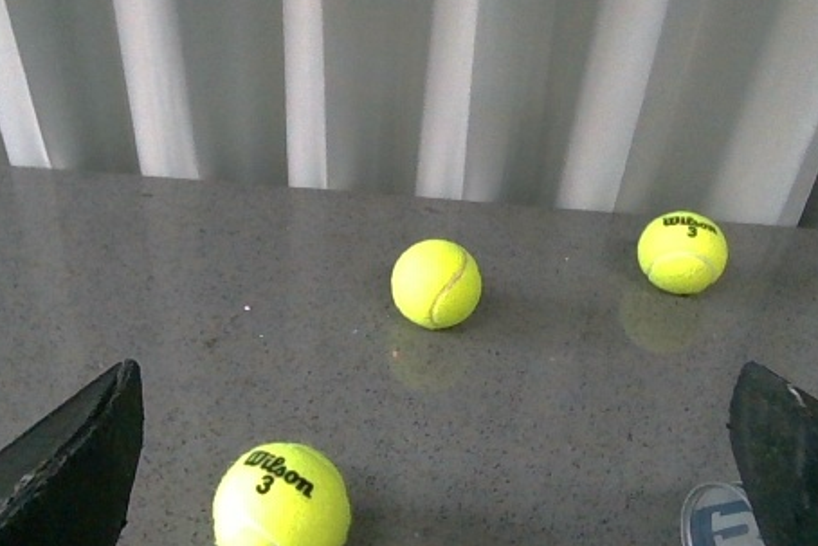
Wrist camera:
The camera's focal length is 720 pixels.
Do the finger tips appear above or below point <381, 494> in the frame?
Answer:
above
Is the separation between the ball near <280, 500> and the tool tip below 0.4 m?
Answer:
yes
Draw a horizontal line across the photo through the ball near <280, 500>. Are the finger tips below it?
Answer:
no
